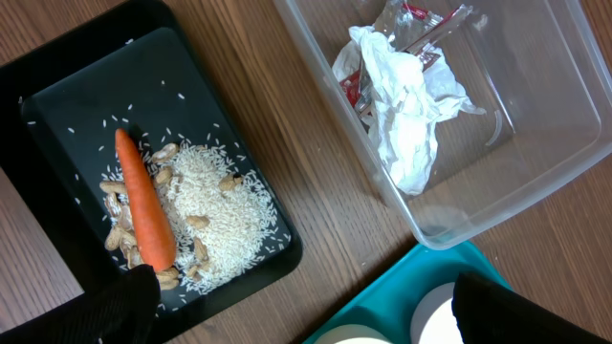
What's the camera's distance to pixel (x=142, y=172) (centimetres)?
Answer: About 28.4cm from the camera.
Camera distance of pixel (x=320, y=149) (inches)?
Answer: Roughly 12.3in from the viewpoint.
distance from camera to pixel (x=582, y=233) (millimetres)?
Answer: It's about 341mm away.
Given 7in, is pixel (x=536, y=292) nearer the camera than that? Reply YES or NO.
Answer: NO
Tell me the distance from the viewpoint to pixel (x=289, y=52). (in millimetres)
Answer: 304mm.
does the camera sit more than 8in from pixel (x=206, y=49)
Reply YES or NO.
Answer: YES
